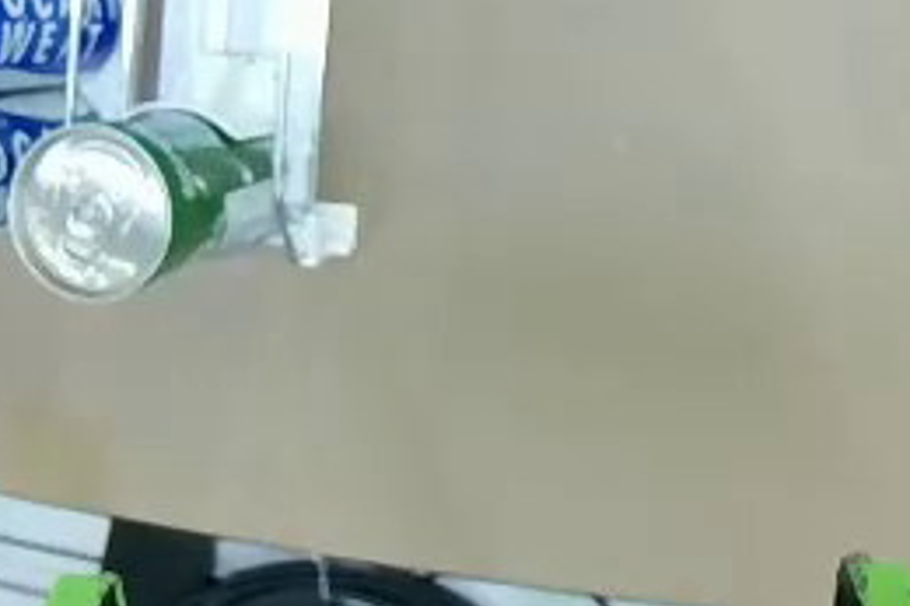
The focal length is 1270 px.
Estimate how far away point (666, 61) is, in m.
0.471
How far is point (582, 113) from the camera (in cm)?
47.7
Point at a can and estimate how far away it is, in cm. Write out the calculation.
Location: (113, 201)
Edges: (127, 121), (159, 275)
Size in the image = sqrt((159 - 127)^2 + (275 - 121)^2) = 157 px
Real size ≈ 4.5 cm
Distance from the camera = focal length * real size / size in the image = 1270 * 4.5 / 157 = 36.4 cm
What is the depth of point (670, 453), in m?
0.491
